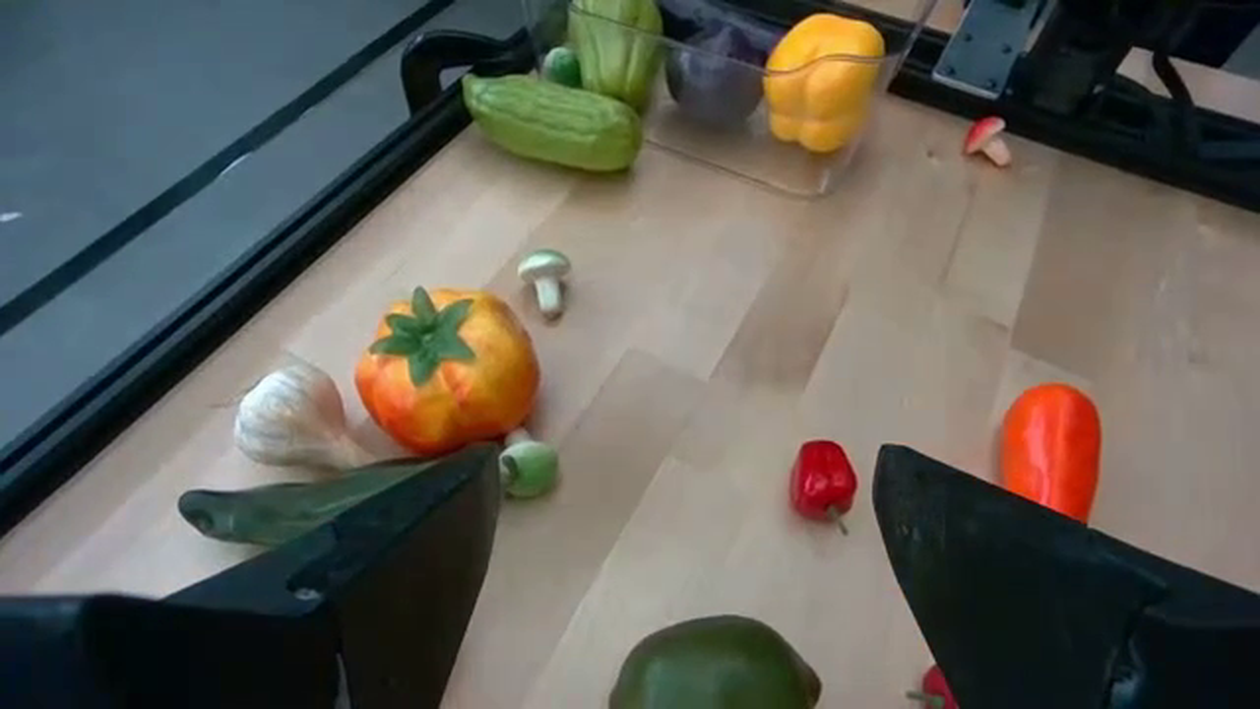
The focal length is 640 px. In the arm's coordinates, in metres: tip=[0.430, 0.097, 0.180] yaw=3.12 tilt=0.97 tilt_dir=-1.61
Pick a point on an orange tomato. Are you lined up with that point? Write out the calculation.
Orange tomato: pixel (447, 365)
Going straight down, the gripper lands at: (654, 655)
Offset right in the picture ≈ -0.087 m
Offset up in the picture ≈ 0.108 m
Picture right, in the arm's axes = (cos(yaw), sin(yaw)) = (cos(3.12), sin(3.12)) = (-1.000, 0.022)
Picture up, in the arm's axes = (-sin(yaw), cos(yaw)) = (-0.022, -1.000)
Move = offset right * picture right + offset up * picture up = -0.087 * (-1.000, 0.022) + 0.108 * (-0.022, -1.000) = (0.085, -0.110) m
New position = tip + move = (0.430, 0.097) + (0.085, -0.110) = (0.515, -0.013) m
Distance to move = sqrt(0.085^2 + (-0.110)^2) = 0.139 m
Lined up (within 0.02 m)? 0.139 >= 0.02, so no
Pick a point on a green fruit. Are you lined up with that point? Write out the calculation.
Green fruit: pixel (715, 662)
Going straight down, the gripper lands at: (654, 655)
Offset right in the picture ≈ 0.021 m
Offset up in the picture ≈ -0.004 m
Picture right, in the arm's axes = (cos(yaw), sin(yaw)) = (cos(3.12), sin(3.12)) = (-1.000, 0.022)
Picture up, in the arm's axes = (-sin(yaw), cos(yaw)) = (-0.022, -1.000)
Move = offset right * picture right + offset up * picture up = 0.021 * (-1.000, 0.022) + (-0.004) * (-0.022, -1.000) = (-0.021, 0.004) m
New position = tip + move = (0.430, 0.097) + (-0.021, 0.004) = (0.409, 0.101) m
Distance to move = sqrt((-0.021)^2 + 0.004^2) = 0.021 m
Lined up (within 0.02 m)? 0.021 >= 0.02, so no
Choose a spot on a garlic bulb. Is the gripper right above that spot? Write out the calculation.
Garlic bulb: pixel (290, 414)
Going straight down, the gripper lands at: (654, 655)
Offset right in the picture ≈ -0.159 m
Offset up in the picture ≈ 0.096 m
Picture right, in the arm's axes = (cos(yaw), sin(yaw)) = (cos(3.12), sin(3.12)) = (-1.000, 0.022)
Picture up, in the arm's axes = (-sin(yaw), cos(yaw)) = (-0.022, -1.000)
Move = offset right * picture right + offset up * picture up = -0.159 * (-1.000, 0.022) + 0.096 * (-0.022, -1.000) = (0.157, -0.099) m
New position = tip + move = (0.430, 0.097) + (0.157, -0.099) = (0.587, -0.002) m
Distance to move = sqrt(0.157^2 + (-0.099)^2) = 0.186 m
Lined up (within 0.02 m)? 0.186 >= 0.02, so no
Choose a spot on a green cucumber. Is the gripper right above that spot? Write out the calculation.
Green cucumber: pixel (558, 125)
Going straight down, the gripper lands at: (654, 655)
Offset right in the picture ≈ -0.057 m
Offset up in the picture ≈ 0.307 m
Picture right, in the arm's axes = (cos(yaw), sin(yaw)) = (cos(3.12), sin(3.12)) = (-1.000, 0.022)
Picture up, in the arm's axes = (-sin(yaw), cos(yaw)) = (-0.022, -1.000)
Move = offset right * picture right + offset up * picture up = -0.057 * (-1.000, 0.022) + 0.307 * (-0.022, -1.000) = (0.050, -0.308) m
New position = tip + move = (0.430, 0.097) + (0.050, -0.308) = (0.480, -0.211) m
Distance to move = sqrt(0.050^2 + (-0.308)^2) = 0.312 m
Lined up (within 0.02 m)? 0.312 >= 0.02, so no
